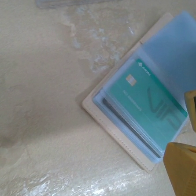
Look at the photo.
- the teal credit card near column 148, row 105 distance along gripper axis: 8.5cm
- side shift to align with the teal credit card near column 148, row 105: Right by 7.5cm
